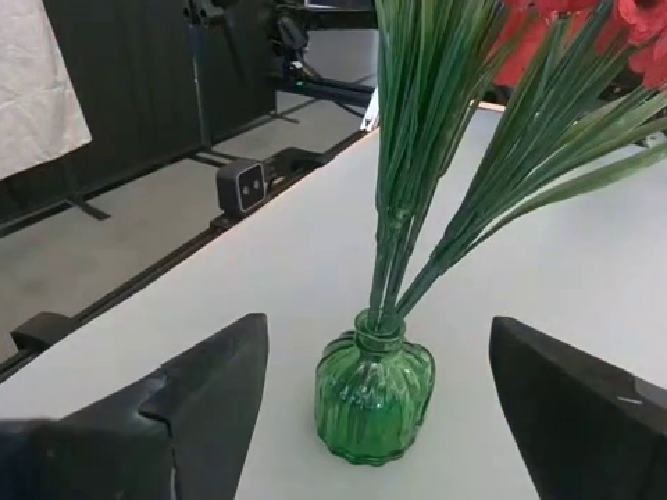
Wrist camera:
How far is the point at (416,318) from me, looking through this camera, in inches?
13.8 inches
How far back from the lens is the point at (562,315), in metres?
0.360 metres
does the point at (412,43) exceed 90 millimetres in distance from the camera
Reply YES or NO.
YES
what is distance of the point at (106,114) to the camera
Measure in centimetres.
217.9 centimetres
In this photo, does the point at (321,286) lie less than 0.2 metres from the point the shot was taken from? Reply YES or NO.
NO
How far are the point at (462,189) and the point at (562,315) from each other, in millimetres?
227 millimetres
